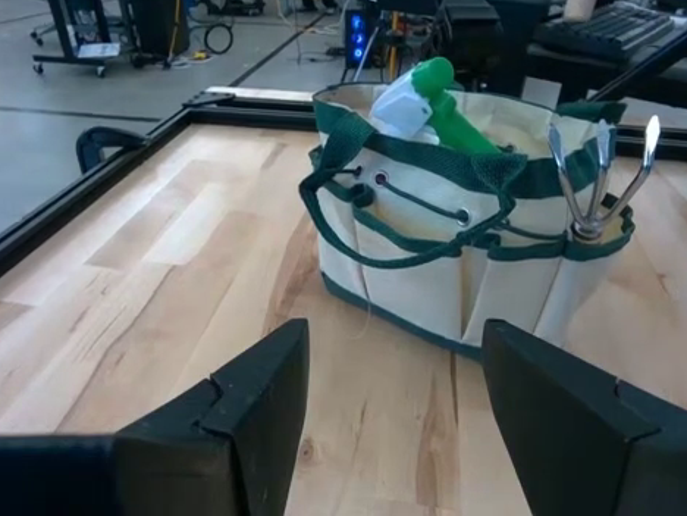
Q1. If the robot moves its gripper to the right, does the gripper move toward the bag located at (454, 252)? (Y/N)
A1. Y

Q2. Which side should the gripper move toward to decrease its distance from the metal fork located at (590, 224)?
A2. right

